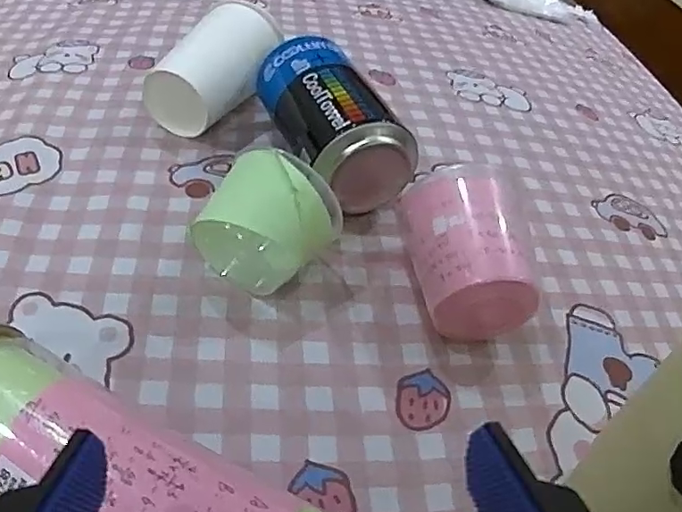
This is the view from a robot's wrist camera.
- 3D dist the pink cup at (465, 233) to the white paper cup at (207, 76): 185 mm
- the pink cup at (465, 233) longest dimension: 86 mm
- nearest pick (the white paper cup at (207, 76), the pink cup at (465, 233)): the pink cup
